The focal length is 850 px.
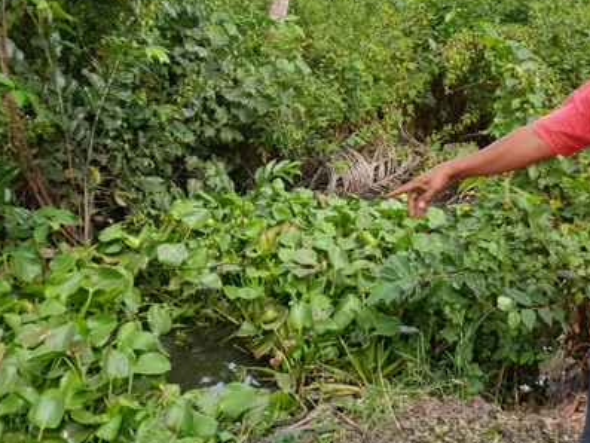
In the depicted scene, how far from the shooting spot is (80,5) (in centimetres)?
459

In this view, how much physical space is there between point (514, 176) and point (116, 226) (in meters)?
2.12

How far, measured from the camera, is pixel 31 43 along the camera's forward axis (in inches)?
177

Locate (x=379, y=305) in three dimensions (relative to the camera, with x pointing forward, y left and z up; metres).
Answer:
(3.75, -0.38, -0.37)

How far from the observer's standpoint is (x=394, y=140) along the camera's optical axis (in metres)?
6.62

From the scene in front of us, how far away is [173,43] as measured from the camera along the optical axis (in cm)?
531

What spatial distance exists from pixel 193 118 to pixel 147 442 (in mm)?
2669

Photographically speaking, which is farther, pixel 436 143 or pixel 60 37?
pixel 436 143

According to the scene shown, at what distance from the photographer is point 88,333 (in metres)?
3.53

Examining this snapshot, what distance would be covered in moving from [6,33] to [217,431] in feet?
7.65

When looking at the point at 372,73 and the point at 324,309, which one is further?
the point at 372,73

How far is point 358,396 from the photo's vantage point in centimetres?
349

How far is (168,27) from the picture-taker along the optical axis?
5210 millimetres

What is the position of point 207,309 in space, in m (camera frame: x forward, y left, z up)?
(4.39, 0.45, -0.45)

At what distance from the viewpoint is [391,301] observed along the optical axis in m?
3.59

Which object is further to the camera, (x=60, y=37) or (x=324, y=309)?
(x=60, y=37)

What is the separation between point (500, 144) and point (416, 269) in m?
1.34

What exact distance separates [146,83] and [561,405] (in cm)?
307

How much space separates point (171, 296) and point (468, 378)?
1.78m

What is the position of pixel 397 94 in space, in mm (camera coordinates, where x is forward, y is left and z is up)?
(6686, -818, 1012)

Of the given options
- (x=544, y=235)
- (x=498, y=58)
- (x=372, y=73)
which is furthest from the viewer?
(x=372, y=73)

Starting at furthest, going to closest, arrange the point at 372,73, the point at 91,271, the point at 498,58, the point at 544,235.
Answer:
the point at 372,73
the point at 498,58
the point at 91,271
the point at 544,235

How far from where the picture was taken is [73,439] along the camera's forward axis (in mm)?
3124
